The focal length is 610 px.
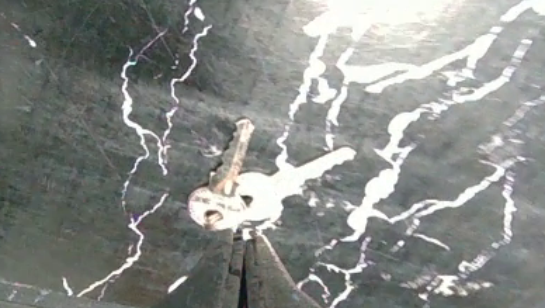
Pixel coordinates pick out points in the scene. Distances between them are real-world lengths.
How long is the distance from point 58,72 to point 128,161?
3.6 centimetres

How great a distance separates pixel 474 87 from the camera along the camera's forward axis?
0.185 m

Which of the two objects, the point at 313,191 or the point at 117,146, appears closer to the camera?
the point at 117,146

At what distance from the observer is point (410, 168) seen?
0.204m

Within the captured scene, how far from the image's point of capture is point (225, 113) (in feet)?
0.597

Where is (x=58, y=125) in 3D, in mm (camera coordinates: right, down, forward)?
(-64, -8, 179)

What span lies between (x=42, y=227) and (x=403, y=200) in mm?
125

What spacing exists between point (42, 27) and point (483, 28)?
12.0 centimetres

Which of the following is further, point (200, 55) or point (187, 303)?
point (200, 55)

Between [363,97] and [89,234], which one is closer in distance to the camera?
[363,97]

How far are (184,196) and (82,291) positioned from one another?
0.064 meters

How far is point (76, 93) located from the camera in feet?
0.566

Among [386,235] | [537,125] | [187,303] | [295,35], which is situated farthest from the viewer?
[386,235]

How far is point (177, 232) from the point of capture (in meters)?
0.213

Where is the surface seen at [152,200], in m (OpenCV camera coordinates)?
(-0.040, 0.016, 0.201)

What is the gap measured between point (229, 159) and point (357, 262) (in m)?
0.072

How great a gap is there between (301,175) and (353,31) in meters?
0.053

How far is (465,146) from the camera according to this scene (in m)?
0.200

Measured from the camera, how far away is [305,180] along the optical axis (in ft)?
0.664

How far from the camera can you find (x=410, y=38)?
6.78 inches

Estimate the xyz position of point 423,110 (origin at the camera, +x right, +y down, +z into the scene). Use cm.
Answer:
(4.6, -1.3, 18.9)

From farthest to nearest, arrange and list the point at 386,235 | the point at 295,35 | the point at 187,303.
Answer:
1. the point at 386,235
2. the point at 295,35
3. the point at 187,303

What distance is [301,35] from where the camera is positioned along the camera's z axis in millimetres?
168
